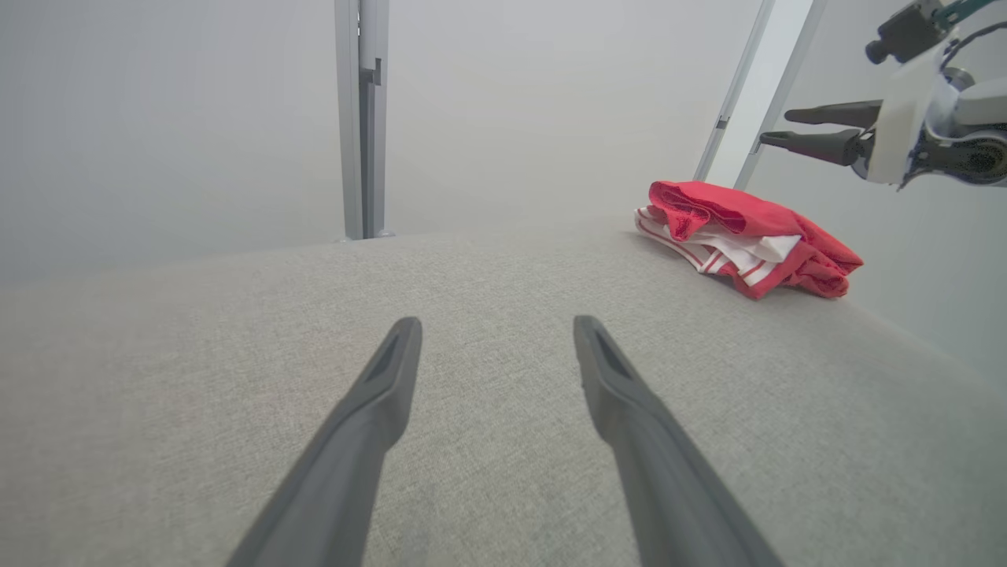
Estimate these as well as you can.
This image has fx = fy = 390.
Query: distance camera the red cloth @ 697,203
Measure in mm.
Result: 405
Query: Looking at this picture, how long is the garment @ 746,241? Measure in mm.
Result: 229
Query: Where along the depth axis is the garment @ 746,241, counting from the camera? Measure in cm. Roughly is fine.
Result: 37
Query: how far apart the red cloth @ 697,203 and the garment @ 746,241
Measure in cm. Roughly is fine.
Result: 6
